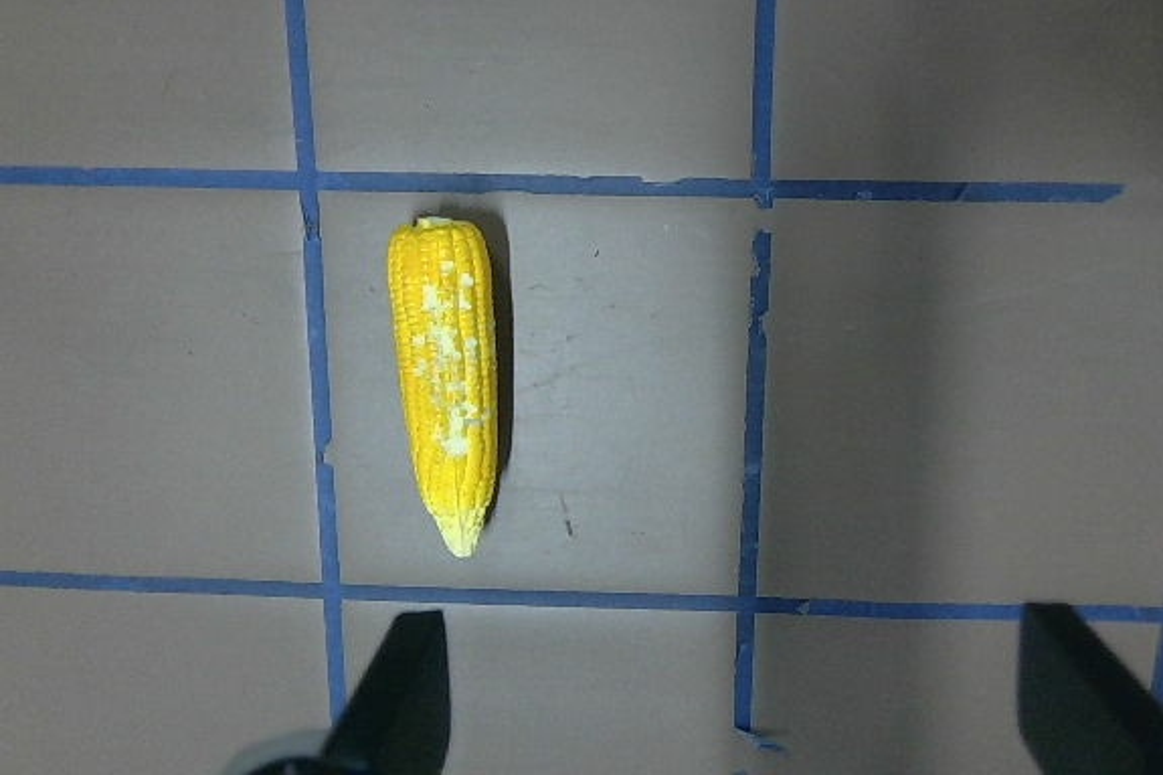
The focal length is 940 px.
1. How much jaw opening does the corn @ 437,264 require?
approximately 48 millimetres
